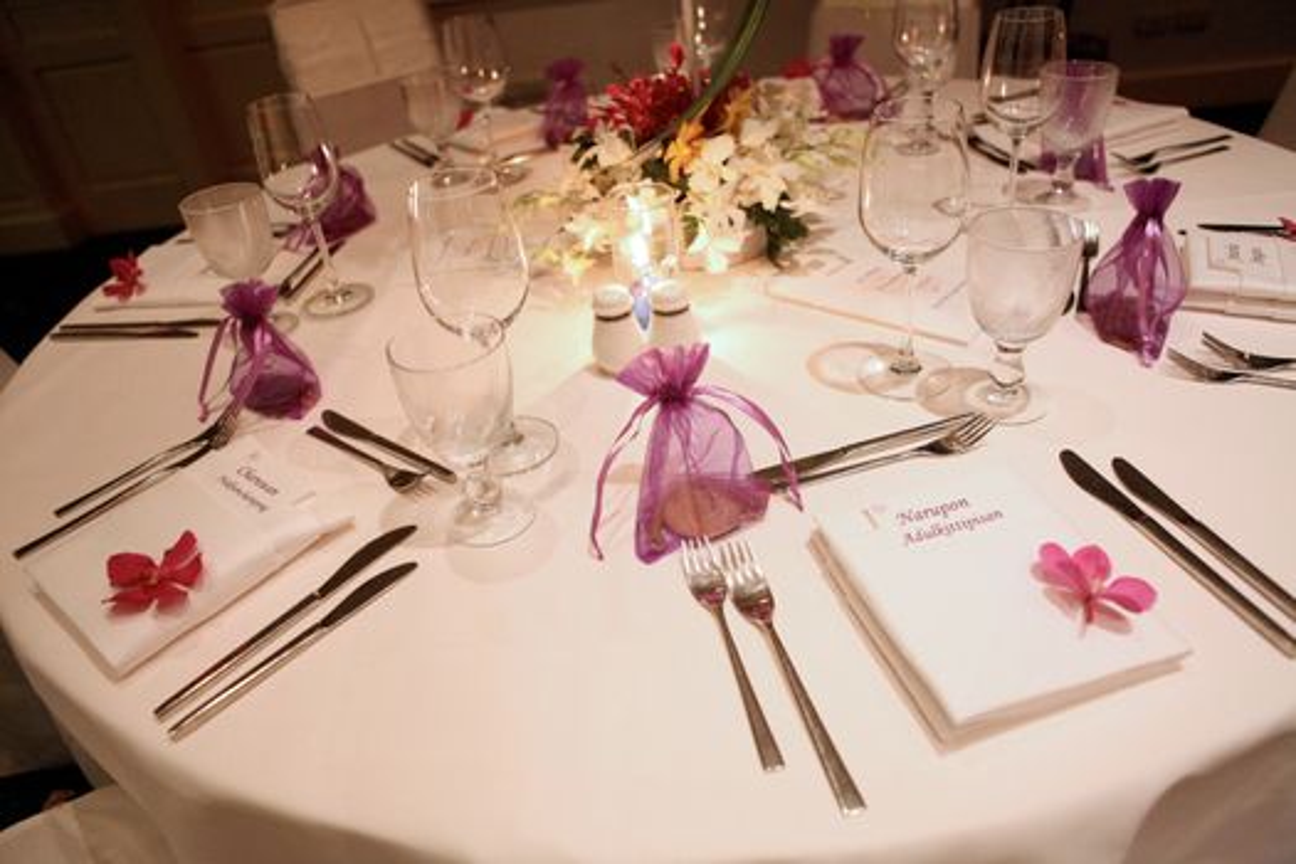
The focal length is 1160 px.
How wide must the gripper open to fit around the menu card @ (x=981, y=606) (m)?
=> 0.116 m
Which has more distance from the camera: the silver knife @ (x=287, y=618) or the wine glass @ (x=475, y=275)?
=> the wine glass
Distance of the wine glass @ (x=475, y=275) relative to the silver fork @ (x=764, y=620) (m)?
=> 0.334 m
